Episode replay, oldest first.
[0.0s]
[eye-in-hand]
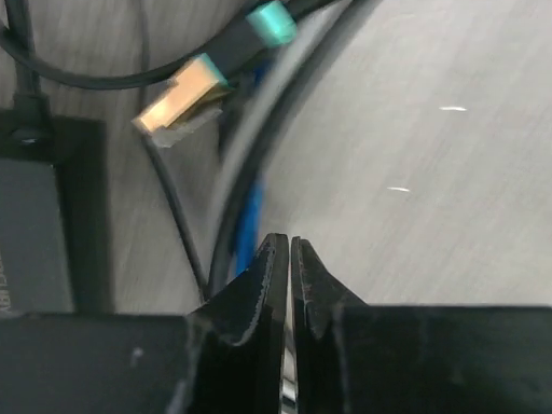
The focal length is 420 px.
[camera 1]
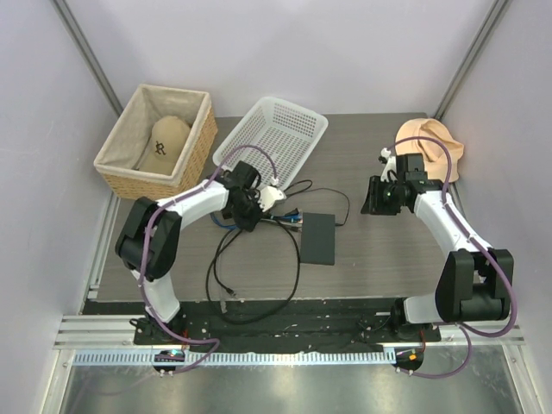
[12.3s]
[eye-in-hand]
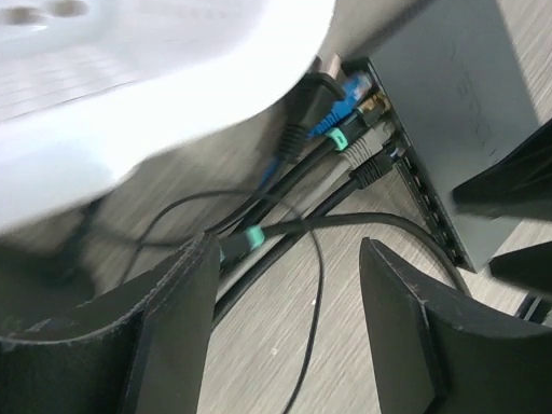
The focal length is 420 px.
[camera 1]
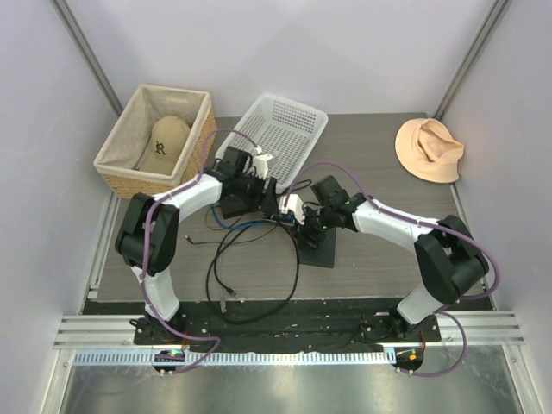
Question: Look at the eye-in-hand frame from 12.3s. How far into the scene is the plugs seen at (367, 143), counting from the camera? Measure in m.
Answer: 0.222 m from the camera.

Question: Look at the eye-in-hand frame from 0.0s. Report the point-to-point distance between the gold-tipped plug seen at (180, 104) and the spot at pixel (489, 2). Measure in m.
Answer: Best guess: 0.104 m.

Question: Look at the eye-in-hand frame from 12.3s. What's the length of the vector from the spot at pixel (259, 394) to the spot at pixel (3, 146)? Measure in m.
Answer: They're about 0.198 m apart.

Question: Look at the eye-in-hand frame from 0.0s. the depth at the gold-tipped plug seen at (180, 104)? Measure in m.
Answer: That's 0.112 m.

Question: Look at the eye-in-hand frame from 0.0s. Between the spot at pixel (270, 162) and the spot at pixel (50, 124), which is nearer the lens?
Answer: The spot at pixel (50, 124), it seems.

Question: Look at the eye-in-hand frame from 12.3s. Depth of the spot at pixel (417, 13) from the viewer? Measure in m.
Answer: Roughly 0.215 m from the viewpoint.

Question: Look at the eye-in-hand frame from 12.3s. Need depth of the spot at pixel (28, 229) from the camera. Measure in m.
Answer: I'd say 0.174 m.

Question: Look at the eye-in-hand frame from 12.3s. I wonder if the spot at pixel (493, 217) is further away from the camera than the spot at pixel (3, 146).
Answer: yep

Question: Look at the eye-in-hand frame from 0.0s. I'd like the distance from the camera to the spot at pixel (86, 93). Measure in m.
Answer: 0.140 m from the camera.

